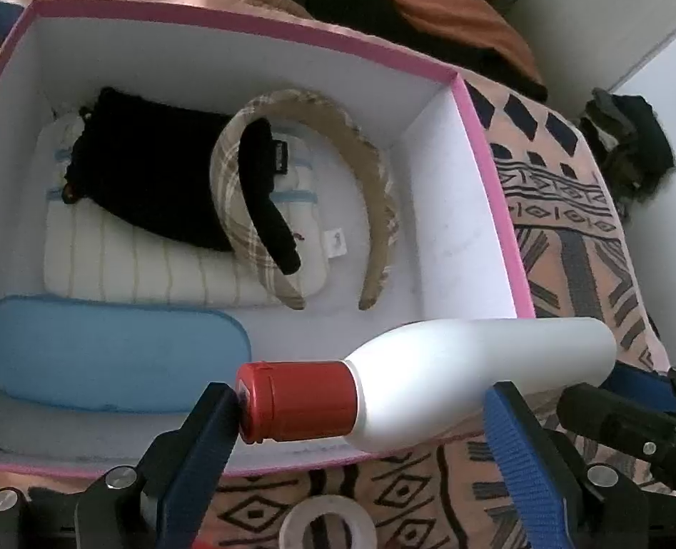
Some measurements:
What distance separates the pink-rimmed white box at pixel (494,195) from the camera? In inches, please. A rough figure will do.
10
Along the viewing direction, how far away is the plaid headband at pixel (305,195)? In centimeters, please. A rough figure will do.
30
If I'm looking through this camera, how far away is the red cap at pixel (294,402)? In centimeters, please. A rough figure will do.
11
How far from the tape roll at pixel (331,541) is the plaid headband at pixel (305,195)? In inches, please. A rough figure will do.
9
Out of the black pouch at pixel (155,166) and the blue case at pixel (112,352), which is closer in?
blue case
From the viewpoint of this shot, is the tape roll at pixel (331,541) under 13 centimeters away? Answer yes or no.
no
